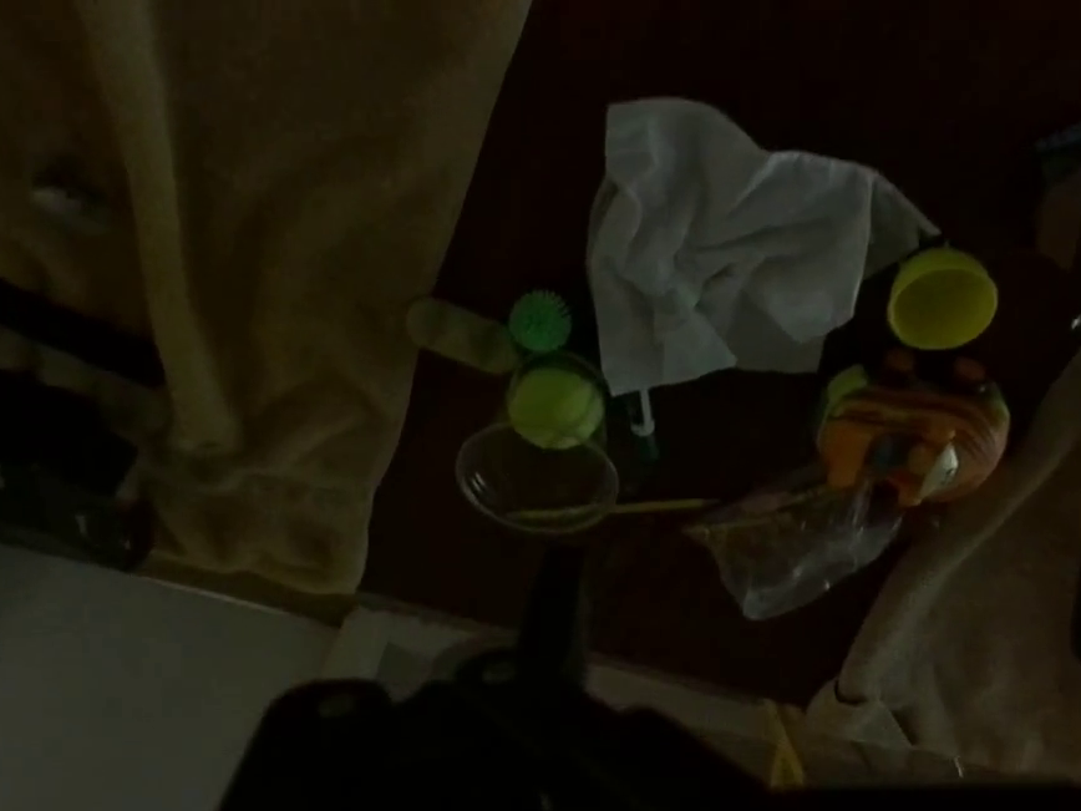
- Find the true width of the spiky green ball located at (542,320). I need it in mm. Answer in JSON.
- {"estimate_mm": 39}
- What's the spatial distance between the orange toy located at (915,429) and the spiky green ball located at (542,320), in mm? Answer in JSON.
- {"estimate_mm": 236}
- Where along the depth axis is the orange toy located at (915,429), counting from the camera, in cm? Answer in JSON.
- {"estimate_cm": 55.8}
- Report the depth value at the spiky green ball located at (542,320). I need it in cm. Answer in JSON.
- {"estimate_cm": 55.0}
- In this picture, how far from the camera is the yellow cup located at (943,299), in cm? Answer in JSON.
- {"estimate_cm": 52.2}
